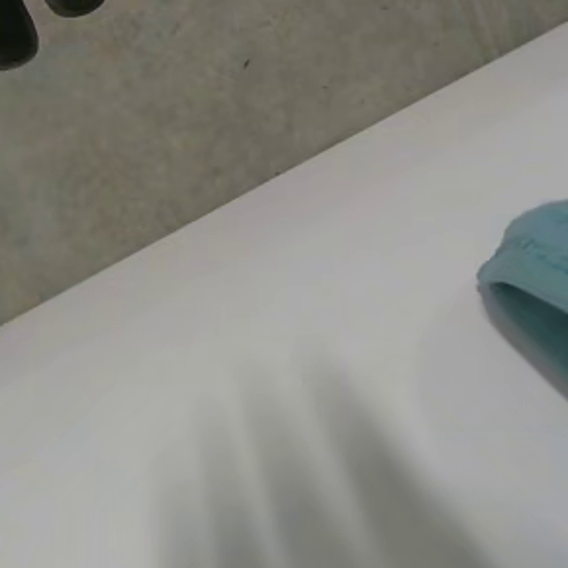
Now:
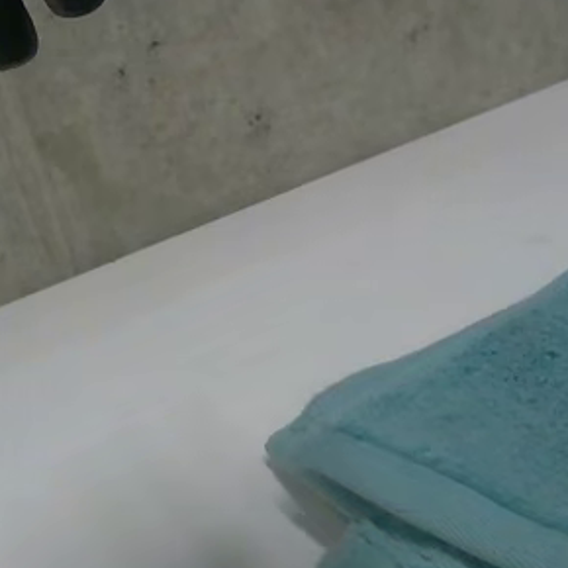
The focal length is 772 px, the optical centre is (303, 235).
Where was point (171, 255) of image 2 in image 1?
out of view
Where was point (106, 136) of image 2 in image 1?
out of view
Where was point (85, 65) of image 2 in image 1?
out of view
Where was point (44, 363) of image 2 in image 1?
[524, 115]
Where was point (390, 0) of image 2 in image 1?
out of view
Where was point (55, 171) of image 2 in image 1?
out of view
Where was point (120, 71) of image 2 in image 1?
out of view
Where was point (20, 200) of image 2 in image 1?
out of view
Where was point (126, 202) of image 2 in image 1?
out of view
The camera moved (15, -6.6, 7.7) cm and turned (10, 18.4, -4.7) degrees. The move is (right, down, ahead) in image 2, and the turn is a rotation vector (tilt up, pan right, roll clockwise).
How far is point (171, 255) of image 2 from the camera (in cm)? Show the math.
In image 1: out of view, so can't triangulate
Depth ~ 65.9 cm
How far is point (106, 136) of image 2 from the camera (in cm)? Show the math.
In image 1: out of view, so can't triangulate
Depth ~ 66.4 cm
